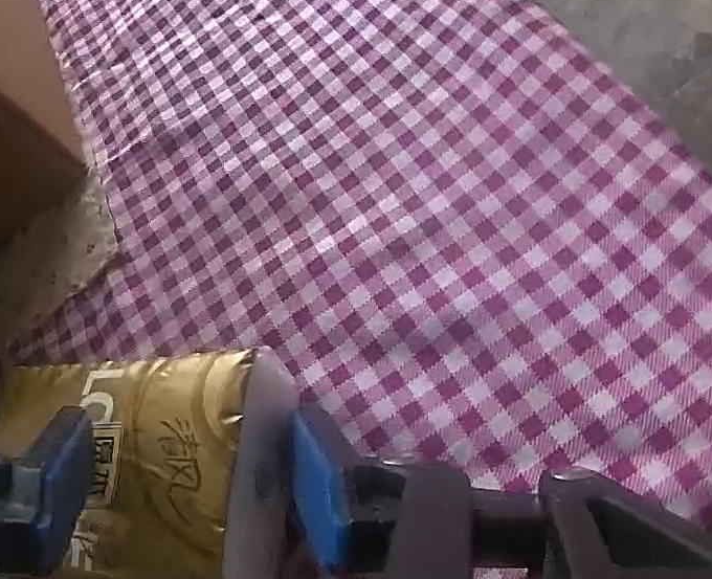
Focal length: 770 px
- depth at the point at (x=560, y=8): 81 centimeters
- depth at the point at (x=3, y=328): 23 centimeters
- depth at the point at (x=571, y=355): 16 centimeters
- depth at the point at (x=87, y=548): 13 centimeters
